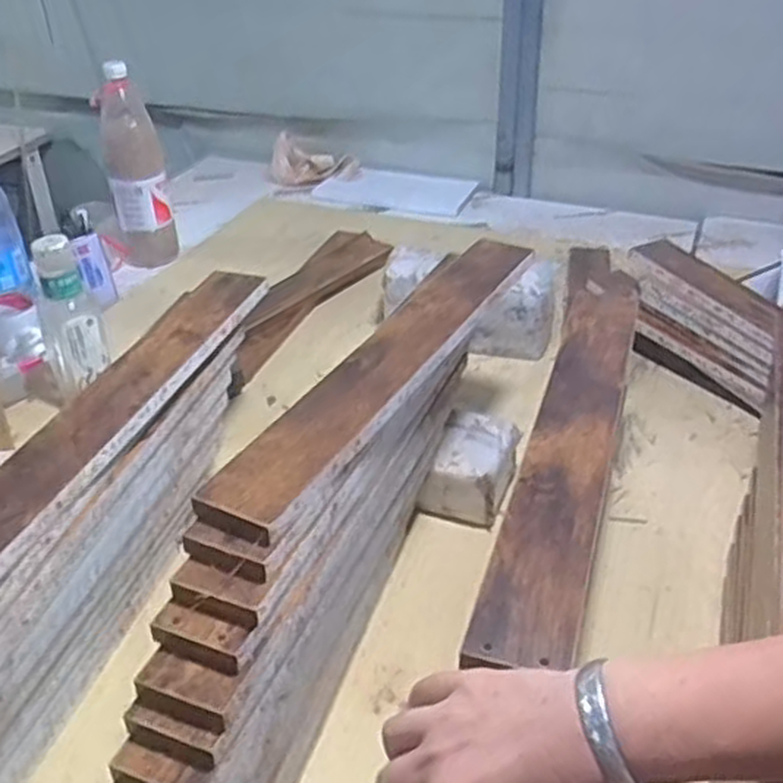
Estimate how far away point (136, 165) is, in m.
1.262
